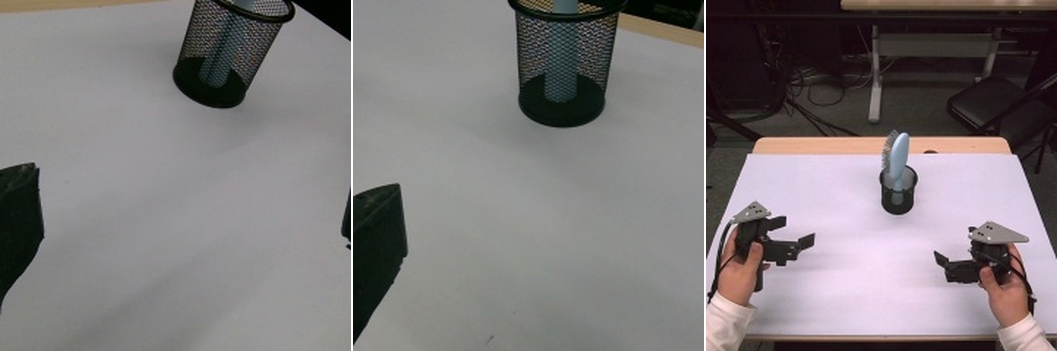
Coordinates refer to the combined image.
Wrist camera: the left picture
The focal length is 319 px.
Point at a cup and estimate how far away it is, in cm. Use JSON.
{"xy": [231, 44], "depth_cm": 27.5}
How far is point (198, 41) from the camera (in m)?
0.289
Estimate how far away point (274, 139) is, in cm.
32.1
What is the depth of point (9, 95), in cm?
26.5
